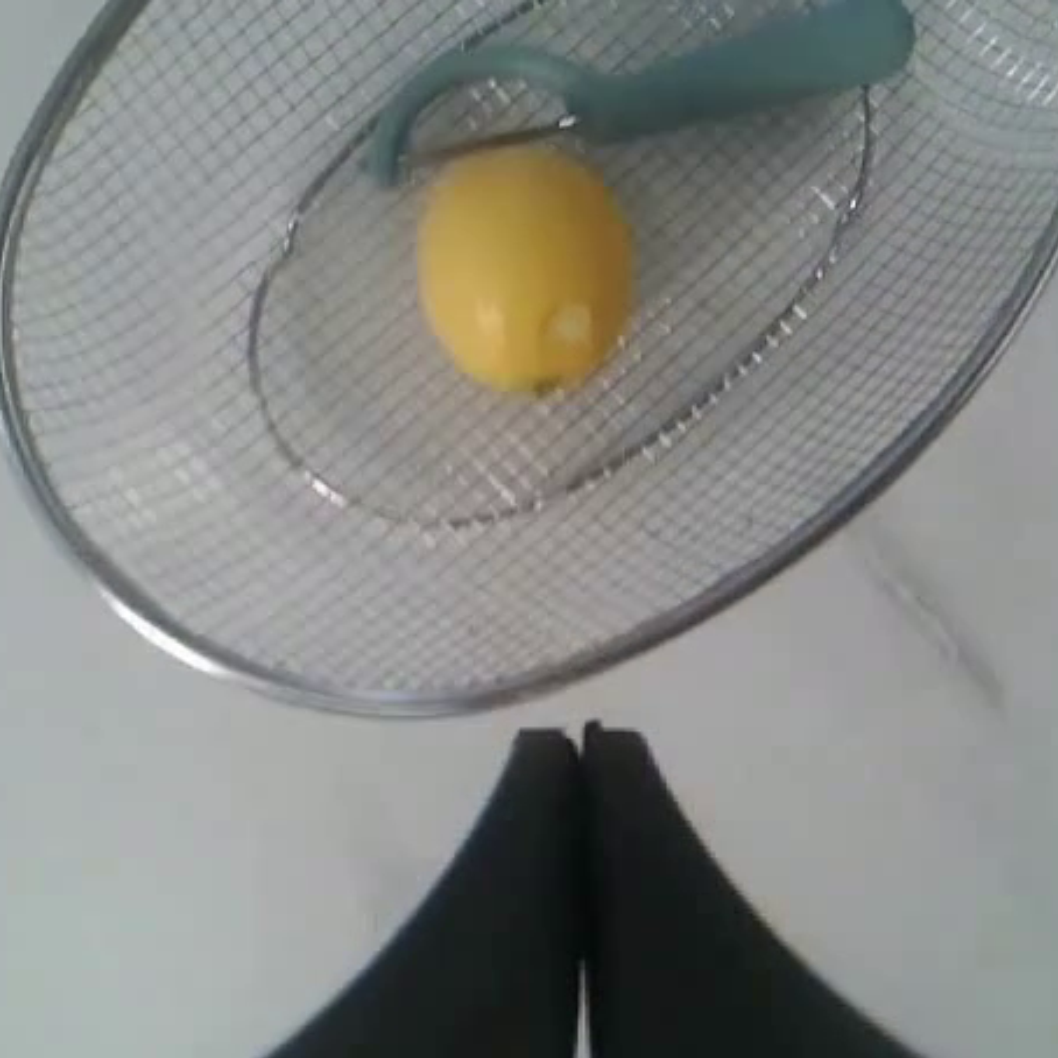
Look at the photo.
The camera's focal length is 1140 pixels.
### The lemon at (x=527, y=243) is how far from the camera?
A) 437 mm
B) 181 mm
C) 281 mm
C) 281 mm

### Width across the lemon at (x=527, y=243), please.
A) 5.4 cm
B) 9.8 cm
A) 5.4 cm

